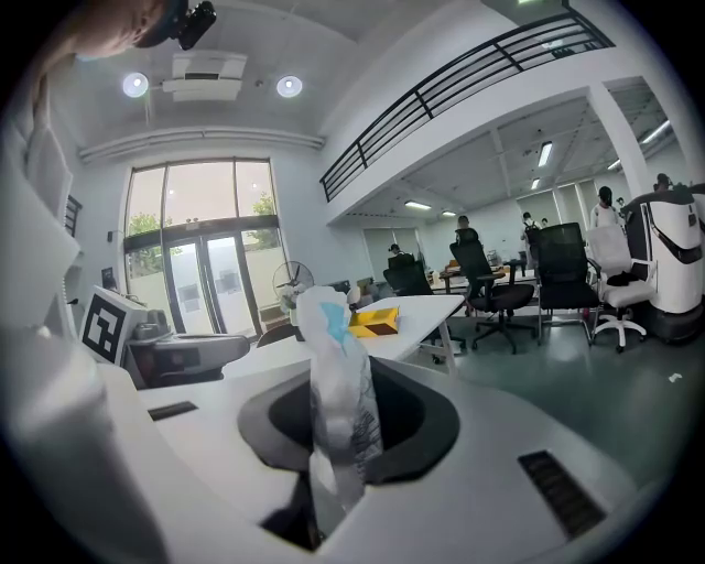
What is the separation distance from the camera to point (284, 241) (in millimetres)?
3491

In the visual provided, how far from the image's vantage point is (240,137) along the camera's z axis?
2.714m

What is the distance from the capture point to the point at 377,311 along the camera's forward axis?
774 mm

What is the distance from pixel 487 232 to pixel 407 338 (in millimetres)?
6354

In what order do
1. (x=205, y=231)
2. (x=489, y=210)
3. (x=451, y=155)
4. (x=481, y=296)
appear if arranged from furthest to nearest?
(x=489, y=210)
(x=205, y=231)
(x=451, y=155)
(x=481, y=296)

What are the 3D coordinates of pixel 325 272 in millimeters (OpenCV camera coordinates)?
(-665, -65, 3911)

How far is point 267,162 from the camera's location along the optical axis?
11.609 ft

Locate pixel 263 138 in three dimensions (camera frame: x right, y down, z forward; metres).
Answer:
(-2.126, -3.250, 3.004)

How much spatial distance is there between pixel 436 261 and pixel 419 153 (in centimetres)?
512.0

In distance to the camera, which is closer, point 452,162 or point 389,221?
point 452,162

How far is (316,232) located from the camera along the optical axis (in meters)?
3.894

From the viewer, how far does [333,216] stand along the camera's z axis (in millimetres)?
3796

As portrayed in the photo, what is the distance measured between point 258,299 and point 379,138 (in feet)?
12.915

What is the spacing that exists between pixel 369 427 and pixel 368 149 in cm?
366.1

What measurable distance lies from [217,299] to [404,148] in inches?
166.36

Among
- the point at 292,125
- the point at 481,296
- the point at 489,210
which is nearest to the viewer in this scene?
the point at 481,296

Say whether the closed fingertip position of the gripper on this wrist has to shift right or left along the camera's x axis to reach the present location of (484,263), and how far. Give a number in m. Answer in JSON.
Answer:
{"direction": "right", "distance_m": 1.320}

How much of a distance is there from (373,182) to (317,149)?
280.3cm

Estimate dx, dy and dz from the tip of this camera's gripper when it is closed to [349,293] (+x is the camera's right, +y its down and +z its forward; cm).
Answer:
(-4.6, 19.7, 217.2)

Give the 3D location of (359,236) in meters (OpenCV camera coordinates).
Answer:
(0.171, -1.109, 4.658)

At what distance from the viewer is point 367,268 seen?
4.702 metres

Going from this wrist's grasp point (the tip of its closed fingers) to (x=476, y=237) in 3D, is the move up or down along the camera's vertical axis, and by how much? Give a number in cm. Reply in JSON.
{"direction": "up", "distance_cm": 44.5}

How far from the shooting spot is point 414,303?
878 millimetres

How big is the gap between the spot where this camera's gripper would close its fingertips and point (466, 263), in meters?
1.691

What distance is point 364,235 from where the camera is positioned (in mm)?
4763

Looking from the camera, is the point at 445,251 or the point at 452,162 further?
the point at 445,251

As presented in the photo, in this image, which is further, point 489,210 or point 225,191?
point 489,210
